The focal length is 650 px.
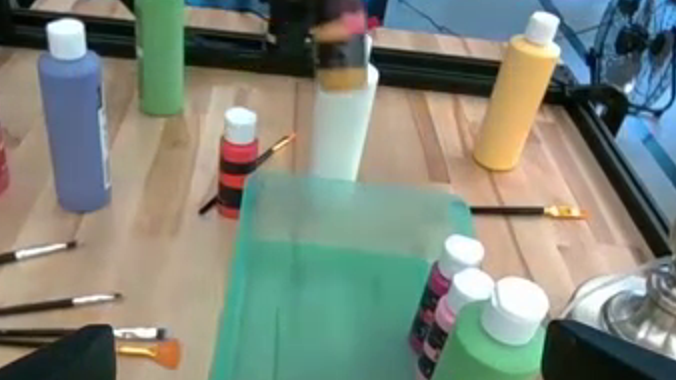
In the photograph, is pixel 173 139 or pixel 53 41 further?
pixel 173 139

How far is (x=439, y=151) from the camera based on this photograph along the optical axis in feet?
2.440

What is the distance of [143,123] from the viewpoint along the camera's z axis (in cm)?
69.5

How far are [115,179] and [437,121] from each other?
38.9cm

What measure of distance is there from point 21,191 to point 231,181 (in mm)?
195

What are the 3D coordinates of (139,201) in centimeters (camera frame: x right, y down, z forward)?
(-18.5, 1.0, 58.8)

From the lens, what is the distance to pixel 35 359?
83 millimetres

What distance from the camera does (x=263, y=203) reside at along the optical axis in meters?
0.557

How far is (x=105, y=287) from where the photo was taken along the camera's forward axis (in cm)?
49.4

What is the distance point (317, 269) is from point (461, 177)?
0.744 feet

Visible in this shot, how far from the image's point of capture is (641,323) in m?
0.484

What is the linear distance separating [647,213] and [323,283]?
357 millimetres

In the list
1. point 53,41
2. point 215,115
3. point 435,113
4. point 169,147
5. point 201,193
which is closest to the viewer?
point 53,41

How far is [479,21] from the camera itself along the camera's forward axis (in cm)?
338.5

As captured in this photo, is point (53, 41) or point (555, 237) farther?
point (555, 237)

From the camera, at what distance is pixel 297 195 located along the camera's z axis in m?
0.553

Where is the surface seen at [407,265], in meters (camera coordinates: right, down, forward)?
(0.060, 0.067, 0.577)

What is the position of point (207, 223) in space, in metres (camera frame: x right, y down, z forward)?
(-0.119, 0.030, 0.577)

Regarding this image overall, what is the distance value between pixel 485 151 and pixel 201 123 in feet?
1.024

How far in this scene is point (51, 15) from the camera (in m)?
0.842

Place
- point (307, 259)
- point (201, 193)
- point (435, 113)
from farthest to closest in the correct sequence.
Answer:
point (435, 113)
point (201, 193)
point (307, 259)

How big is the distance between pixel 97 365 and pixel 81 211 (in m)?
0.507

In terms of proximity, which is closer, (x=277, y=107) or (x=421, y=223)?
(x=421, y=223)
